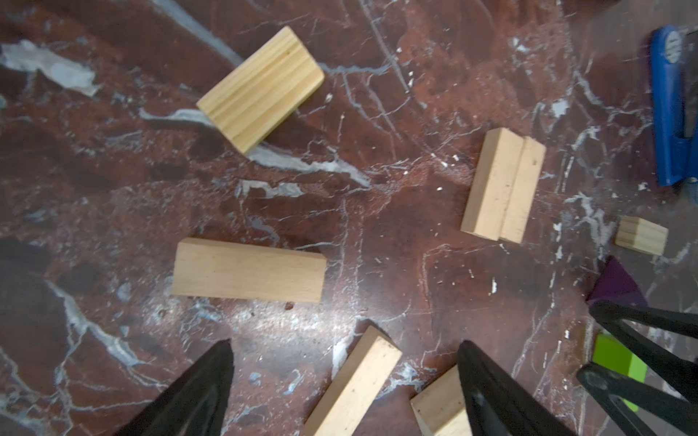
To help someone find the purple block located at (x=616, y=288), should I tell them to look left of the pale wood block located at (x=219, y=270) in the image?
no
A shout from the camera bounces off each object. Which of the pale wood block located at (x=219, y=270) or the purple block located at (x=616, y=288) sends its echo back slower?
the purple block
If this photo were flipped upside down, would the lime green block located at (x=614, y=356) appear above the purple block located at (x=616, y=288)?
yes
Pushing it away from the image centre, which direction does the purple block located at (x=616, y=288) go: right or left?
right
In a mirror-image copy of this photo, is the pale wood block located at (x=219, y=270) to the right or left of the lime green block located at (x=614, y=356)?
right
